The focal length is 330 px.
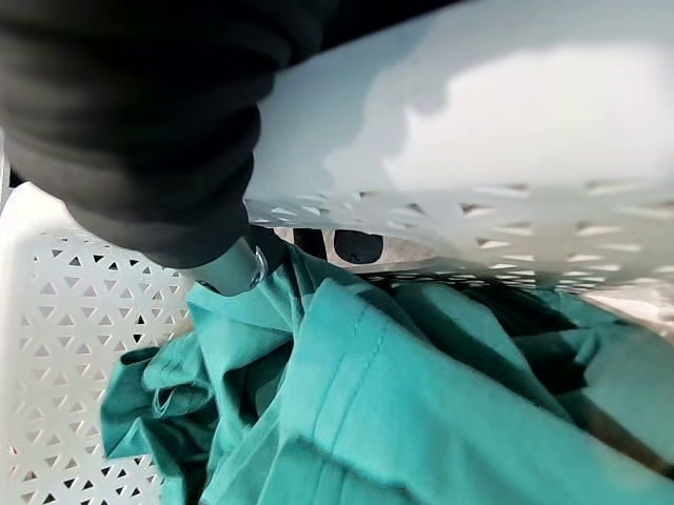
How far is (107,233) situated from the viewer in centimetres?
6.4

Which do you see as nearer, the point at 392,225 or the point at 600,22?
the point at 600,22

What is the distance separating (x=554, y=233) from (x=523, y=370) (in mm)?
52

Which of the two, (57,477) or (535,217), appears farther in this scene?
(57,477)

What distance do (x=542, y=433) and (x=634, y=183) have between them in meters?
0.06

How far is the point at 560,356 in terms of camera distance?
10.5 cm

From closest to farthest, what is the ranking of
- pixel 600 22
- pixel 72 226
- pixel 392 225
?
pixel 600 22 → pixel 392 225 → pixel 72 226

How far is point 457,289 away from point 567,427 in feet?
0.21

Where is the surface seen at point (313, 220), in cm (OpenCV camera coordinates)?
(-0.2, -1.4, 9.3)

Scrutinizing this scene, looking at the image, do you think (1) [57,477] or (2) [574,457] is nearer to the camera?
(2) [574,457]

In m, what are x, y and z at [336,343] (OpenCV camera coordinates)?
(0.004, 0.021, 0.094)

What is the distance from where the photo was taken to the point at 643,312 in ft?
0.34

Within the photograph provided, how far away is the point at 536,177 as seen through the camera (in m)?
0.05

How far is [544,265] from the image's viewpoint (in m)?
0.09

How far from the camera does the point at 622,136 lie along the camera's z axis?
4.1 cm

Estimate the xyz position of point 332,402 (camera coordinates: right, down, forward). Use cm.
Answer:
(0.3, 3.6, 9.0)

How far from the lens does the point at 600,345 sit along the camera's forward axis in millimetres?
101

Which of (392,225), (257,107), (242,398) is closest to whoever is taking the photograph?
(257,107)

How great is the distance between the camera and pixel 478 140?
4.9 centimetres

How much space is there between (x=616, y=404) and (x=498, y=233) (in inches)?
2.45

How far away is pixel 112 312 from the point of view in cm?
17.1

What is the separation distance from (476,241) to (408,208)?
0.02 metres

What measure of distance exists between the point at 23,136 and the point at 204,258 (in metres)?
0.04
